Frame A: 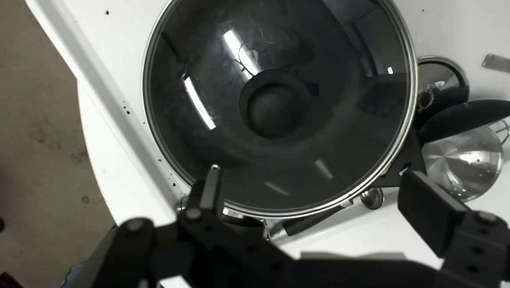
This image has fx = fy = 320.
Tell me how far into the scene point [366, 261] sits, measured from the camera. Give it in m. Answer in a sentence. It's roughly 0.097m from the lens.
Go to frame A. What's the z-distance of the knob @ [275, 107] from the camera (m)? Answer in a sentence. It's roughly 0.243m from the lens.
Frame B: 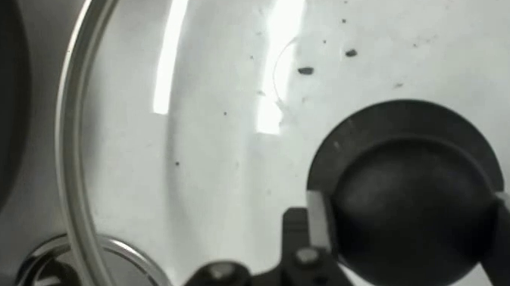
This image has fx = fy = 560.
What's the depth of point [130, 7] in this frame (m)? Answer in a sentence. Point [130, 7] sits about 0.281m away.
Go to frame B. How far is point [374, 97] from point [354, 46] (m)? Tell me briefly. 0.026m or so.
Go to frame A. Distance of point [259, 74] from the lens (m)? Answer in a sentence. It's roughly 0.258m from the lens.
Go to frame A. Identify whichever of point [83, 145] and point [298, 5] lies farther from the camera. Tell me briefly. point [83, 145]
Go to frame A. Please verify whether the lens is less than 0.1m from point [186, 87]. no
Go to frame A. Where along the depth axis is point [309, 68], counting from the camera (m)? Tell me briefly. Somewhere near 0.329m.
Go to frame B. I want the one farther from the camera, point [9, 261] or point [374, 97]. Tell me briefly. Point [9, 261], I'd say.
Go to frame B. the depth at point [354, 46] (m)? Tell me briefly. Roughly 0.258m from the viewpoint.
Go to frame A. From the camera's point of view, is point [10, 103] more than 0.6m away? yes
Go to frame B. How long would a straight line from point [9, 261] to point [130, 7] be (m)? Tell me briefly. roughly 0.161m
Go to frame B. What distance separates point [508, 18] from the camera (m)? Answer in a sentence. I'd say 0.239m.
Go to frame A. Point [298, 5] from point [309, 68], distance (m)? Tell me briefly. ~0.061m
